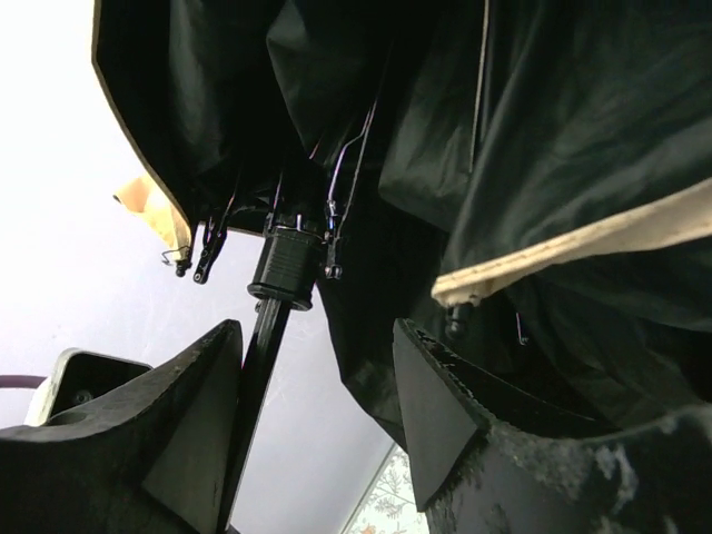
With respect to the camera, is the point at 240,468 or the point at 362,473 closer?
the point at 240,468

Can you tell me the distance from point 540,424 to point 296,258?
3.39 inches

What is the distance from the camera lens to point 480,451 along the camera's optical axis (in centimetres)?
6.6

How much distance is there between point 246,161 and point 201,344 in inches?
2.21

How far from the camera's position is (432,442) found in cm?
9.3

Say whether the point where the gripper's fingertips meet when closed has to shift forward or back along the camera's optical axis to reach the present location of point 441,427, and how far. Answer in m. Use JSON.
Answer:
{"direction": "back", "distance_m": 0.062}

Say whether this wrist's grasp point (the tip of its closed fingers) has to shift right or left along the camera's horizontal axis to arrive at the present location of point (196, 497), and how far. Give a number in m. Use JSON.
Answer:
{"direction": "left", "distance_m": 0.018}

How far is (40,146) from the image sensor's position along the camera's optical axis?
53.7 centimetres

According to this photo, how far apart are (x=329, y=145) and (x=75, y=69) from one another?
0.582 metres

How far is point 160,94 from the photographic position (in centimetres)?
12.2

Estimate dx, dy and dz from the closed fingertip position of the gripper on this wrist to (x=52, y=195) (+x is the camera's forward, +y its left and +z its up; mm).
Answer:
(389, 344, 105)

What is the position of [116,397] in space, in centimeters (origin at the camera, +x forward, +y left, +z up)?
(8.3, 4.3, -2.4)

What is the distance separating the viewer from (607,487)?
0.043m

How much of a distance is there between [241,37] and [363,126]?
0.125 feet

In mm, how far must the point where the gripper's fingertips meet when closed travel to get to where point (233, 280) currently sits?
503

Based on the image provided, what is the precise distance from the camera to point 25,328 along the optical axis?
0.511 metres

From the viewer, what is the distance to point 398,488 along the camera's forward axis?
574mm

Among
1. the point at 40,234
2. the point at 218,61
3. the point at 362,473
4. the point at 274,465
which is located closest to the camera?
the point at 218,61

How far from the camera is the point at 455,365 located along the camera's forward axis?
10.5 centimetres

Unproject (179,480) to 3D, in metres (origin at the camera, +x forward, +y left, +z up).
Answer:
(0.077, 0.029, -0.035)

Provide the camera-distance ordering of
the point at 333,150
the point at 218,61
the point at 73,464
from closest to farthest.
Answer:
the point at 73,464, the point at 218,61, the point at 333,150

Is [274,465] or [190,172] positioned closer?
[190,172]

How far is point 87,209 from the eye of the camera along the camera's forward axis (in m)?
0.554

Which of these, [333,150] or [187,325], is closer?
[333,150]

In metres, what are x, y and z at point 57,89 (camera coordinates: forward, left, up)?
(0.549, 0.358, 0.213)

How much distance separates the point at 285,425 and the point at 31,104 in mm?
507

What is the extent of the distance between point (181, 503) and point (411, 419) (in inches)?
2.20
